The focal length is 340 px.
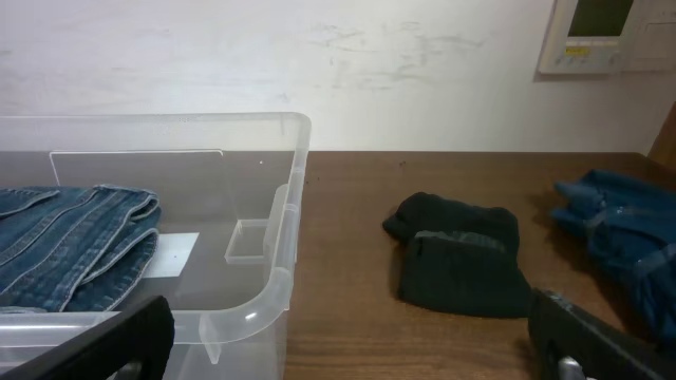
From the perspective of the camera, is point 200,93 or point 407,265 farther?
point 200,93

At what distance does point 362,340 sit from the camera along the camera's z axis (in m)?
0.282

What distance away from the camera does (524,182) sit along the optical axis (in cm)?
53.0

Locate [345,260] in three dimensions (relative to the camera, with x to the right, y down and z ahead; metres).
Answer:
(0.012, 0.077, 0.369)

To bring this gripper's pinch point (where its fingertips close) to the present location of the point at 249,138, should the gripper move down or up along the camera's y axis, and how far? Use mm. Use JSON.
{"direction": "up", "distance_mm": 91}

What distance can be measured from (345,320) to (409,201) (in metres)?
0.170

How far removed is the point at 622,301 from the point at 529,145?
0.375 m

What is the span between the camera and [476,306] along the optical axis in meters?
0.294

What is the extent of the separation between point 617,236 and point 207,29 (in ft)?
1.960

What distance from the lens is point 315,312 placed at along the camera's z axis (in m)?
0.307

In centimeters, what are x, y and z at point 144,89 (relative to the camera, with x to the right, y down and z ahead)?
(-32.5, -17.0, 58.0)

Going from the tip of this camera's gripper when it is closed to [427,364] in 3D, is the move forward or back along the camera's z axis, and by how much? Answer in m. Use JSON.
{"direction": "forward", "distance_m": 0.168}

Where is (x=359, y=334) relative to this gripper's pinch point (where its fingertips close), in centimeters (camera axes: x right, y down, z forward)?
(2.1, 8.8, 19.3)

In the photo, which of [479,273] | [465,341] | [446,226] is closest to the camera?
[465,341]

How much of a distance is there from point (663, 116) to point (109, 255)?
86.2cm

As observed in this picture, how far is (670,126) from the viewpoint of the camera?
60.4cm

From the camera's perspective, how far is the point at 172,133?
382 mm

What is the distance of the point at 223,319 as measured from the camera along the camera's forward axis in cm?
14.5

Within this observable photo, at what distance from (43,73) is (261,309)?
661 millimetres

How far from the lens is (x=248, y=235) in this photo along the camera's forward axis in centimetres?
39.9

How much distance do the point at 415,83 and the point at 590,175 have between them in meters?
0.290

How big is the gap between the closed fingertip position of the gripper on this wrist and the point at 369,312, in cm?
22.8

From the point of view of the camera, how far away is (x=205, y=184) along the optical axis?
41.3 cm

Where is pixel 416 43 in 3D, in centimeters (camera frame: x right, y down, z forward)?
(13.1, -23.3, 54.9)

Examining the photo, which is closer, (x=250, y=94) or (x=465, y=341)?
(x=465, y=341)

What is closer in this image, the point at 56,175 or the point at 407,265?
the point at 407,265

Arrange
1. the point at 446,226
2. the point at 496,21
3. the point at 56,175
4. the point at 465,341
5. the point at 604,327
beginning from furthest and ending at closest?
the point at 496,21 > the point at 56,175 > the point at 446,226 > the point at 465,341 > the point at 604,327
